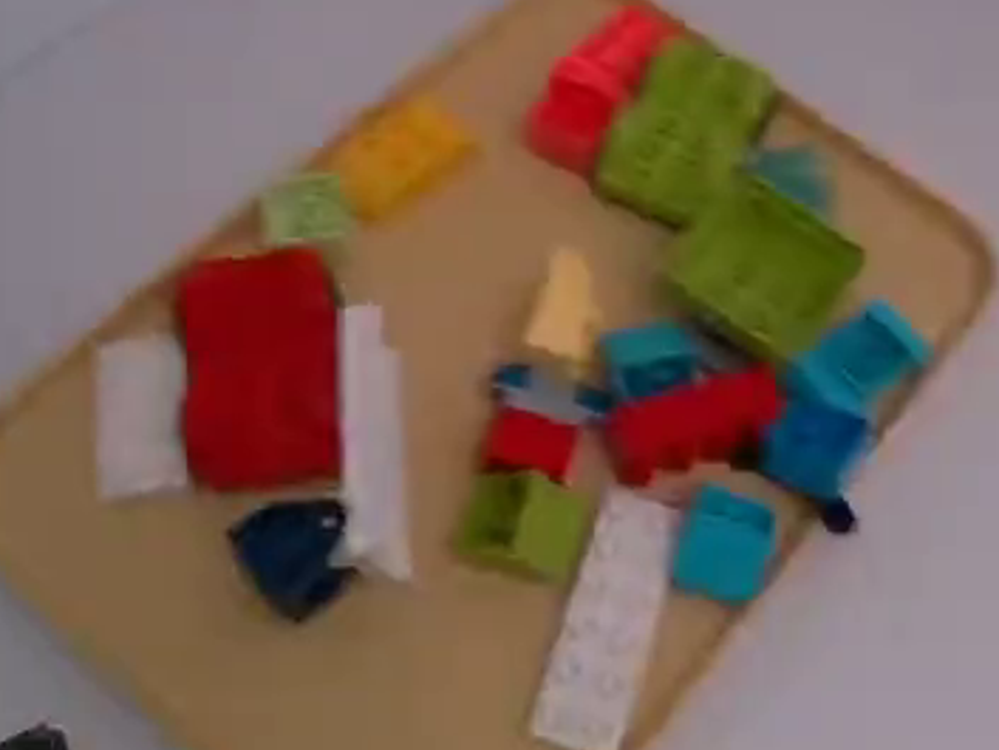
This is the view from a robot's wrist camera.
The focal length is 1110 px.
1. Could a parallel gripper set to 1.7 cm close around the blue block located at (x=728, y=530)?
no
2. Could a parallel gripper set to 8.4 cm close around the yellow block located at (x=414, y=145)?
yes
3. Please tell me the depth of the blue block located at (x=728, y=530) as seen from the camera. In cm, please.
40.4 cm, roughly.
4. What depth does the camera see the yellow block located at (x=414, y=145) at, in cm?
47.7 cm.
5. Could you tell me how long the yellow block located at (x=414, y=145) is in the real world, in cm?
close to 5.7 cm
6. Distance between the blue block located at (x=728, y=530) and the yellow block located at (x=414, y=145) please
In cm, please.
It's about 21.5 cm.
